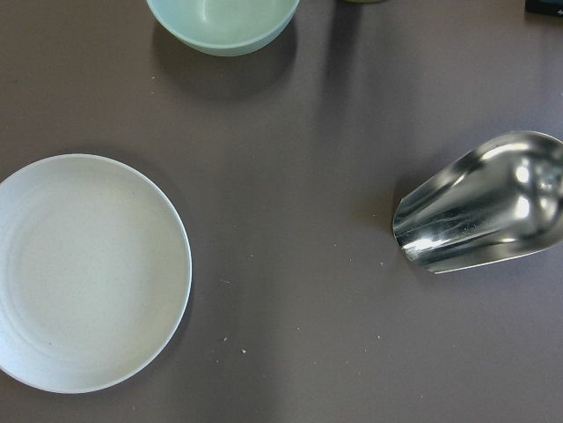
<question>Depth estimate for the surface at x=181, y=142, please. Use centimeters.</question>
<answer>about 37cm</answer>
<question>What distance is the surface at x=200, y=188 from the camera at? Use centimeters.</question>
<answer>about 37cm</answer>
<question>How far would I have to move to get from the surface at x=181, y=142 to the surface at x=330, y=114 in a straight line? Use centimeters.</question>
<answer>about 14cm</answer>
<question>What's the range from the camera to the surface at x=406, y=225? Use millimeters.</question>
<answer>about 351mm</answer>
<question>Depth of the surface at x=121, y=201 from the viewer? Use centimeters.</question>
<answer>about 37cm</answer>
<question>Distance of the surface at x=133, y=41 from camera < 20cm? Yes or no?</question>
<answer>no</answer>
